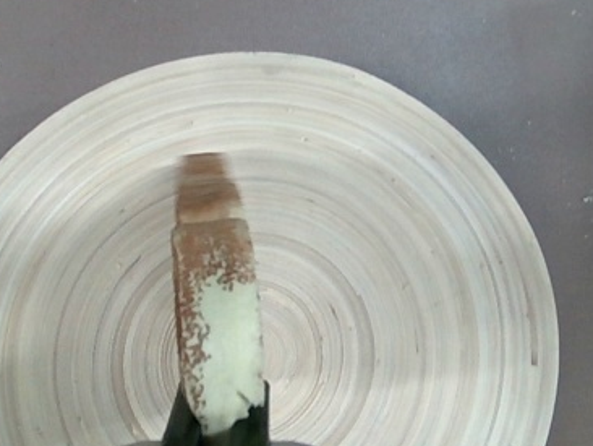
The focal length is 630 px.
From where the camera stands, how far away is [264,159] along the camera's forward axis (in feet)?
0.98

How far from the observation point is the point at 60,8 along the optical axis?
0.983ft

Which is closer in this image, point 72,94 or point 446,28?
point 72,94

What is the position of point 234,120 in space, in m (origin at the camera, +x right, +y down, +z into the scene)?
(-0.029, -0.048, 0.289)

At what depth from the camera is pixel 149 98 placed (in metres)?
0.27

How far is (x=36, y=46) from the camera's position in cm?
29.9

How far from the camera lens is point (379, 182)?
31.0cm

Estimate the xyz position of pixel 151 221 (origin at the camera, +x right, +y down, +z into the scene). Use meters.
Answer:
(-0.069, -0.001, 0.297)

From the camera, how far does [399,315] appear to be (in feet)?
1.08

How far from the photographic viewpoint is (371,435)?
0.34m

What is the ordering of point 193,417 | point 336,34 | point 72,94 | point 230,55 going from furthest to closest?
1. point 336,34
2. point 72,94
3. point 230,55
4. point 193,417

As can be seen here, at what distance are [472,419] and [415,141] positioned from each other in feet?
0.48

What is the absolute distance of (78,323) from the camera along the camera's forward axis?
0.30 metres

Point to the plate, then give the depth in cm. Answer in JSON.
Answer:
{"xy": [423, 265], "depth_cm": 32.2}

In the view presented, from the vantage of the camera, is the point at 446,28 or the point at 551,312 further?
the point at 446,28

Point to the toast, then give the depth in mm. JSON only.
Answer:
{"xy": [214, 313], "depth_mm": 139}

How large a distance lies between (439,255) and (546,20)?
0.15 m

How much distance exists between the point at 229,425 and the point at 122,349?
182 millimetres

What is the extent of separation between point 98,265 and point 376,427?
165 millimetres
